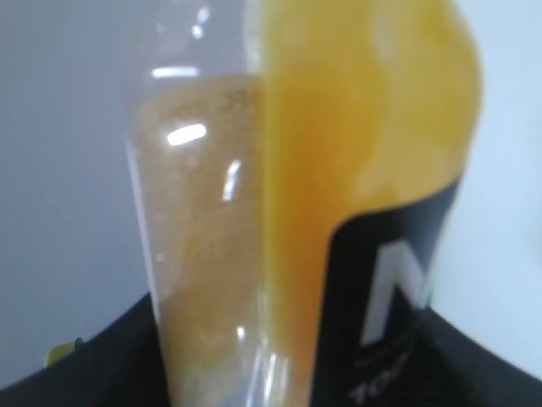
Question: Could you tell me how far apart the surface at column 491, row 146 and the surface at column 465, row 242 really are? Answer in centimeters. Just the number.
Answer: 5.3

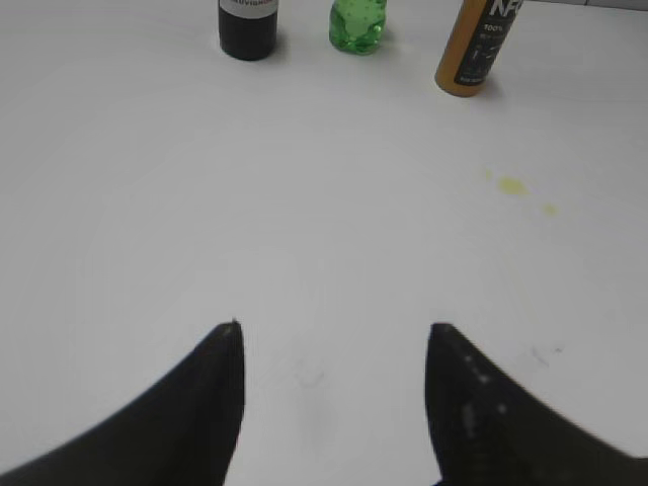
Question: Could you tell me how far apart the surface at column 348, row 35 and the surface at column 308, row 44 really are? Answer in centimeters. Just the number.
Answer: 4.8

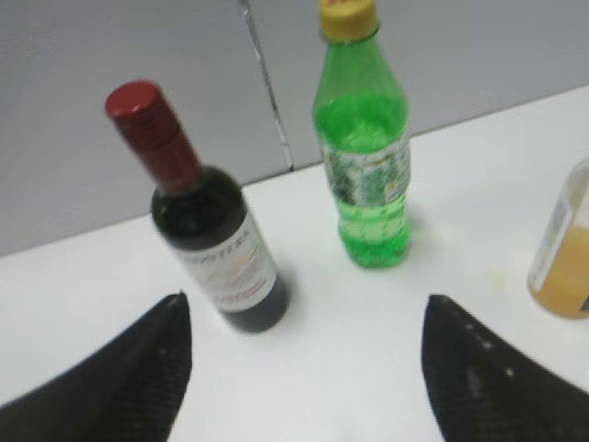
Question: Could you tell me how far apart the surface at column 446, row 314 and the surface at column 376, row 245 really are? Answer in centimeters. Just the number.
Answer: 30.1

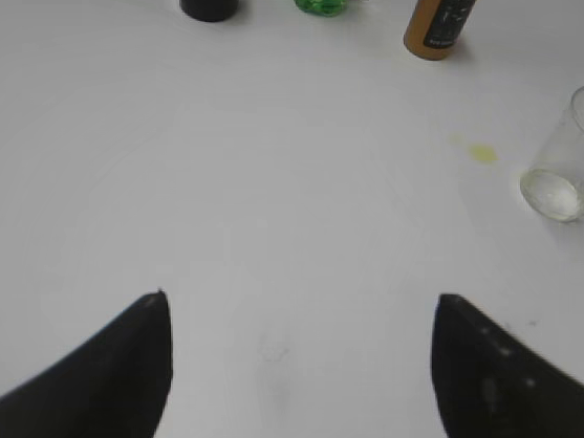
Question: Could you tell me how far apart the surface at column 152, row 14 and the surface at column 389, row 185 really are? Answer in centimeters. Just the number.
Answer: 29.0

